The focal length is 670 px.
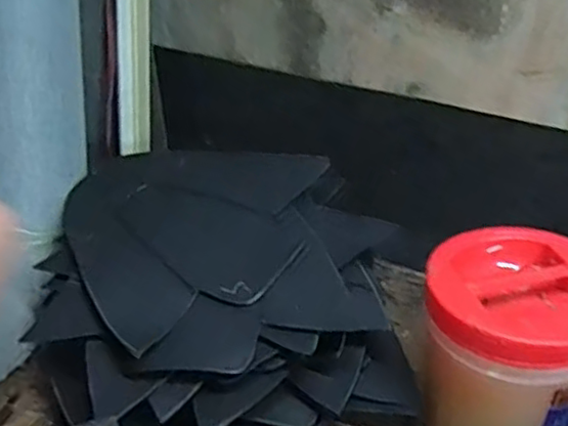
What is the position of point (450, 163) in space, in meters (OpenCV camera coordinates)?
(0.159, -0.047, 0.622)

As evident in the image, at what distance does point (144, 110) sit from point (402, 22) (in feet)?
0.849

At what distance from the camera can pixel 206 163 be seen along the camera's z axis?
0.581 meters

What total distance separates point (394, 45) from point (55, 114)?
292mm

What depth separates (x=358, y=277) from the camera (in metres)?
0.499

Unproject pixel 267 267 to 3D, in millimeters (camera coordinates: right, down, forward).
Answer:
(-11, 40, 498)

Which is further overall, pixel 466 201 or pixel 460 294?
pixel 466 201

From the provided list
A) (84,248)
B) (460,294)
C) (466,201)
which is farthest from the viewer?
(466,201)

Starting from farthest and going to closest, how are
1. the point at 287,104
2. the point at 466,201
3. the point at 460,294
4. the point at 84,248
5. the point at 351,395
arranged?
the point at 287,104 > the point at 466,201 > the point at 84,248 > the point at 351,395 > the point at 460,294

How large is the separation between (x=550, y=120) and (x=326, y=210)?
0.678ft

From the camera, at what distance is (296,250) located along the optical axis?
508 millimetres

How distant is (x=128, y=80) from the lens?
0.631m

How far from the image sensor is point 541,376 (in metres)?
0.376

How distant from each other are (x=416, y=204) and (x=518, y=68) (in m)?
0.167

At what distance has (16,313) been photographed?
0.564m

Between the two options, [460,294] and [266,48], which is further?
[266,48]

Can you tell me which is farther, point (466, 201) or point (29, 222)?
point (466, 201)

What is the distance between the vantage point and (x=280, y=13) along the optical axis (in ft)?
2.112

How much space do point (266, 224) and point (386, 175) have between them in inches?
7.16

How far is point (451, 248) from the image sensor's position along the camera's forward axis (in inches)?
17.56

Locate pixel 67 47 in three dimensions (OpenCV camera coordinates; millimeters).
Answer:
(-167, -129, 548)

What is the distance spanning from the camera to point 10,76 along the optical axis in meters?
0.531

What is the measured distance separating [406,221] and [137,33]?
1.010 ft
